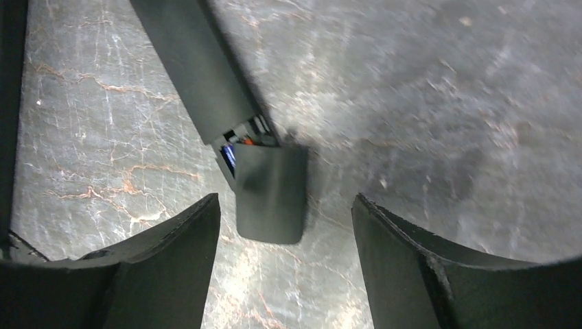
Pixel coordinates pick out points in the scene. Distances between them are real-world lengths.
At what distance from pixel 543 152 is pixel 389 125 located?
0.197ft

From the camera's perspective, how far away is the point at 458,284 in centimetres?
5.7

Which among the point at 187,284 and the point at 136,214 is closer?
the point at 187,284

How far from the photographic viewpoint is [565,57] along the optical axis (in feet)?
0.354

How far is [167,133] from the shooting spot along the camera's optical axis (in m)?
0.191

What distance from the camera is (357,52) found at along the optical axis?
0.442ft

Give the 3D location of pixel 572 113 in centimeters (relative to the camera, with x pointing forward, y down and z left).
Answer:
(11.1, -2.0, -10.7)

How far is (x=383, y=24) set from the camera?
128 millimetres

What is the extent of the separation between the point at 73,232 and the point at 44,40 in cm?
16.0

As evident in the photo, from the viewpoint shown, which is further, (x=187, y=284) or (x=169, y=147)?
(x=169, y=147)

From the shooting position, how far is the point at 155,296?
7.6 cm

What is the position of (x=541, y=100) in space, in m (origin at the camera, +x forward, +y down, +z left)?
(0.114, -0.025, -0.097)

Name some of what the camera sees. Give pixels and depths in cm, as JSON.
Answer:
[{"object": "loose cover", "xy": [269, 212], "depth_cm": 15.5}, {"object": "remote", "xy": [195, 68], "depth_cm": 15.5}]

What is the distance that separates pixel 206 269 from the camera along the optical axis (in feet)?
0.405

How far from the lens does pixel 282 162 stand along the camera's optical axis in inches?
5.77

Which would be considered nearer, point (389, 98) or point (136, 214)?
point (389, 98)

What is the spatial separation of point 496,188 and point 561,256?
0.038 meters

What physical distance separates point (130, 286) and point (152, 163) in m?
0.154
